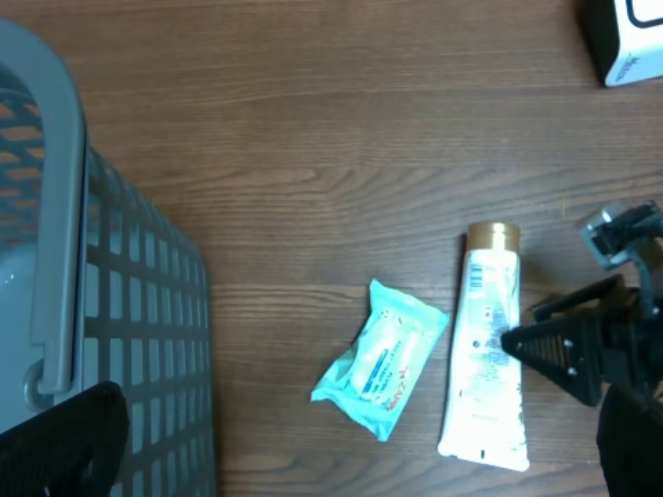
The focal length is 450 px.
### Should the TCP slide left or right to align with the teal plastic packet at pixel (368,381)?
Right for the teal plastic packet at pixel (368,381).

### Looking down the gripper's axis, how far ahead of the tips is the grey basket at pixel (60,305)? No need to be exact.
7 centimeters forward.

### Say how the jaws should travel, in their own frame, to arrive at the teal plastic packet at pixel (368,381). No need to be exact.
It's 1 centimeter right, 21 centimeters down and 24 centimeters forward in the gripper's frame.

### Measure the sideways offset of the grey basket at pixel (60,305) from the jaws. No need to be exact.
I'd say 11 centimeters left.

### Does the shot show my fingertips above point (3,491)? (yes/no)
Yes.

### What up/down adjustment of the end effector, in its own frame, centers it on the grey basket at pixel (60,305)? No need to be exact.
For the arm to point straight at the grey basket at pixel (60,305), its up/down shift in the gripper frame is 2 centimeters down.

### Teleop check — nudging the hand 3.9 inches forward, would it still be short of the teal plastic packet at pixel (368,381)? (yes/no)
yes

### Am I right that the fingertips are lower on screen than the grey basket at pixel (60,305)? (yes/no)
Yes.

